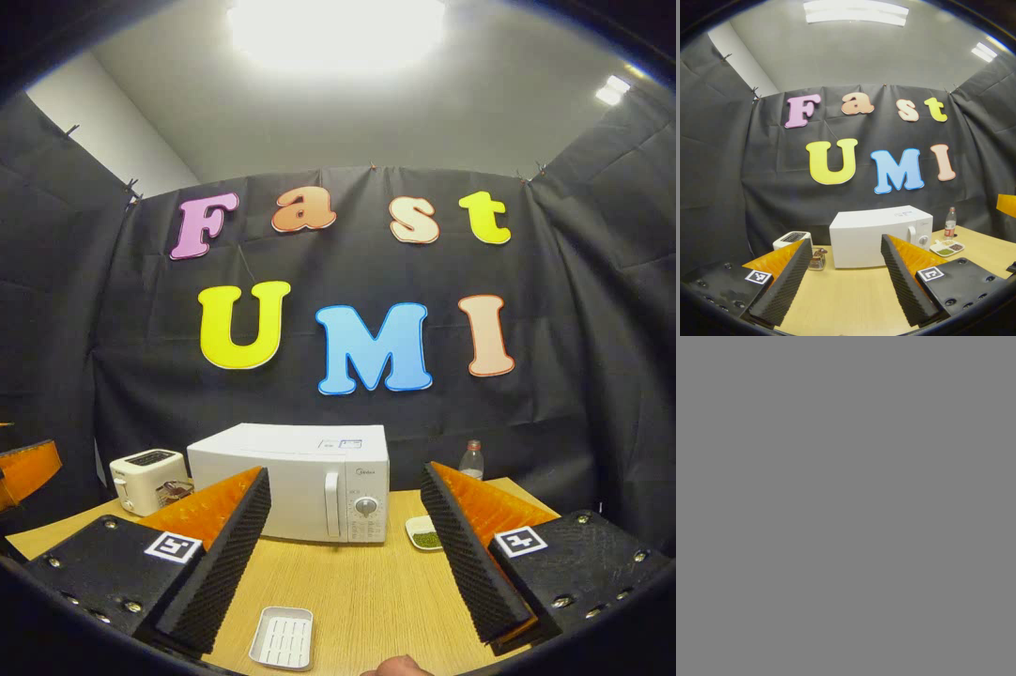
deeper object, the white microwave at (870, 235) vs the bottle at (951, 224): bottle
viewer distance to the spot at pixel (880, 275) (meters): 0.457
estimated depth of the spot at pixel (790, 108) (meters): 1.078
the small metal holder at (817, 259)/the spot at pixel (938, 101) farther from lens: spot at pixel (938, 101)
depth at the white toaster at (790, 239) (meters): 0.592
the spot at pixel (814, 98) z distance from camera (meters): 1.103
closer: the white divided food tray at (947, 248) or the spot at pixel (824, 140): white divided food tray at (947, 248)
